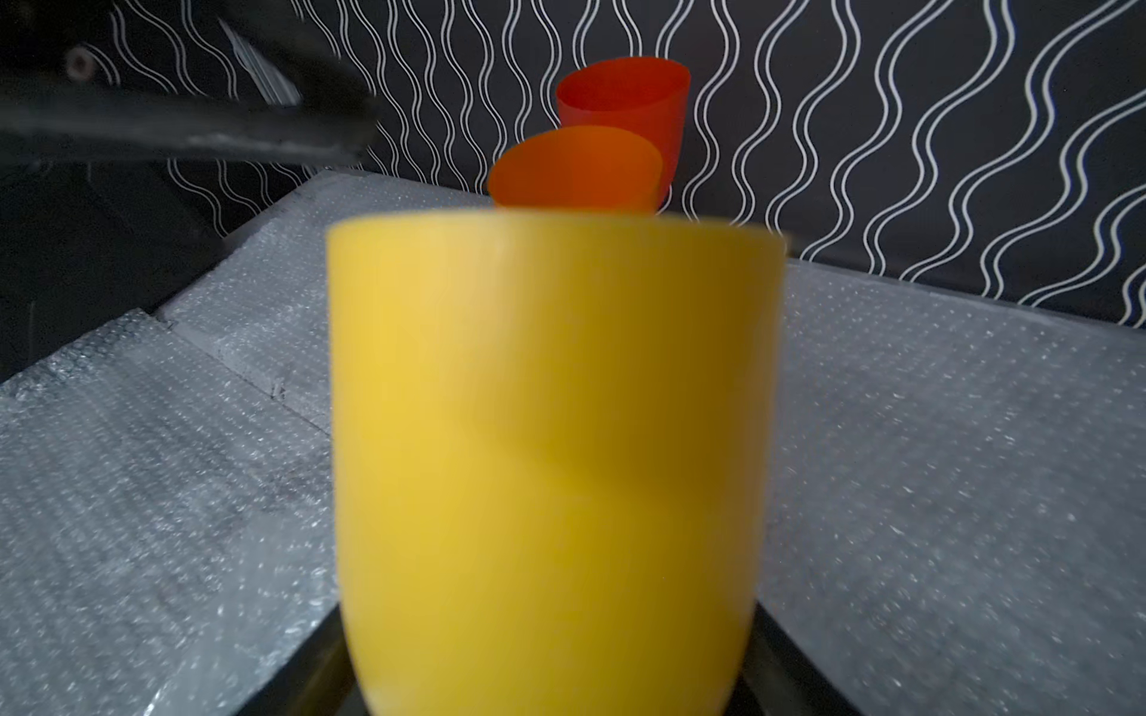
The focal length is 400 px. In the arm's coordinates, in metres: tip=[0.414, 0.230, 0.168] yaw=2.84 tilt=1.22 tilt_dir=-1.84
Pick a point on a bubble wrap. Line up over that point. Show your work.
Bubble wrap: pixel (169, 535)
Spot straight below the gripper: (592, 675)
Offset right in the image ≈ -0.291 m
Offset up in the image ≈ 0.075 m
Image right, in the arm's axes = (cos(yaw), sin(yaw)) = (cos(2.84), sin(2.84)) = (-0.955, 0.297)
Image up, in the arm's axes = (-sin(yaw), cos(yaw)) = (-0.297, -0.955)
Move = offset right × image right + offset up × image up = -0.291 × (-0.955, 0.297) + 0.075 × (-0.297, -0.955) = (0.256, -0.158) m
New position = tip + move = (0.414, 0.230) + (0.256, -0.158) = (0.670, 0.072) m
Length of the move = √(0.256² + (-0.158)²) = 0.301 m
Already lined up (within 0.02 m)? 0.301 ≥ 0.02, so no
